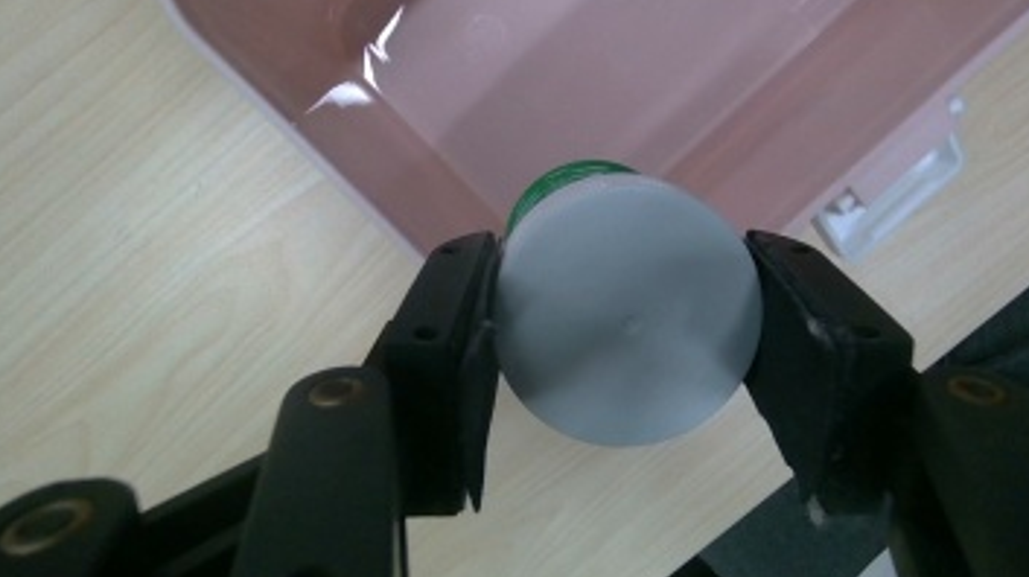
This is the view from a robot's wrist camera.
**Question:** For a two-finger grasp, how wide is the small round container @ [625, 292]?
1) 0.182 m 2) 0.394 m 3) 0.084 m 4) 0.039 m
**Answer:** 4

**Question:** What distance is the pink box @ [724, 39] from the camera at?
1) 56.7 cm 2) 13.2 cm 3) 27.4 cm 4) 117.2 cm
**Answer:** 3

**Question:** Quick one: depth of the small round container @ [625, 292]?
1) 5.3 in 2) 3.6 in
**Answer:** 2

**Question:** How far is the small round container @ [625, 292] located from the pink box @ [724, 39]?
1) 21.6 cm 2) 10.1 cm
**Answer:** 1

